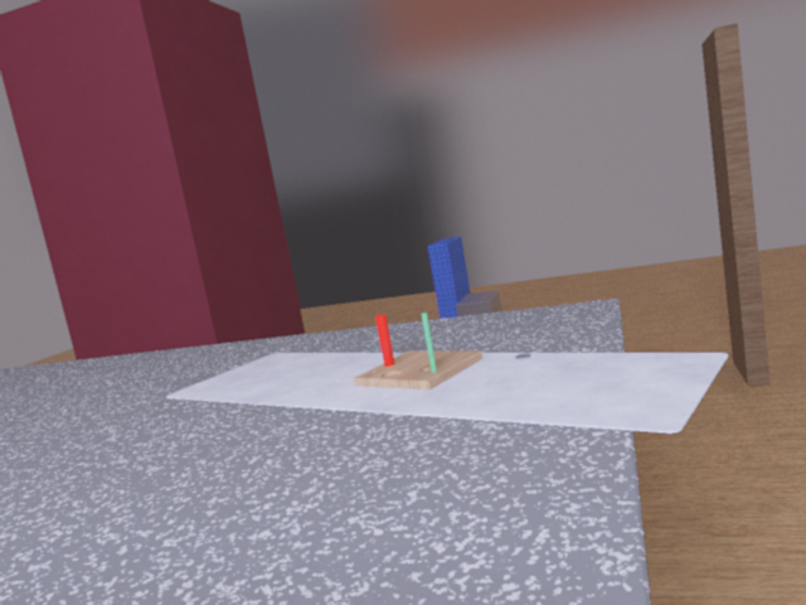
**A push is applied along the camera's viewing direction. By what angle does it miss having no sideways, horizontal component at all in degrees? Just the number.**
81

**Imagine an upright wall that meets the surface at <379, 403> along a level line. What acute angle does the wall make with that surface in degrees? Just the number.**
90

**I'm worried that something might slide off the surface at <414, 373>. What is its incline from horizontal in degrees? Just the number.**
0

